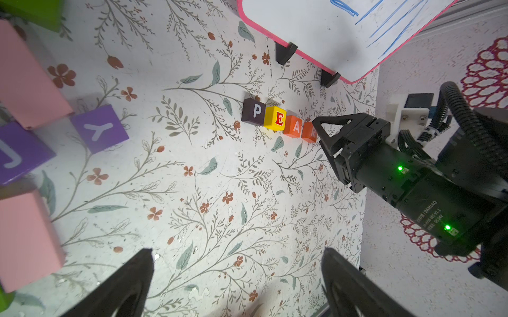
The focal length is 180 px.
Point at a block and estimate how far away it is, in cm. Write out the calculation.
Pixel: (295, 129)
Edges: (291, 137), (295, 116)
Span in pixels = sqrt((295 - 291)**2 + (137 - 116)**2) = 21 px
True span ~ 3.5 cm
Depth = focal length * true span / span in pixels = 180 * 3.5 / 21 = 30.0 cm
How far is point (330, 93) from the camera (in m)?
0.393
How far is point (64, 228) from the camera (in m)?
0.148
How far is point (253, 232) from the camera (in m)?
0.285
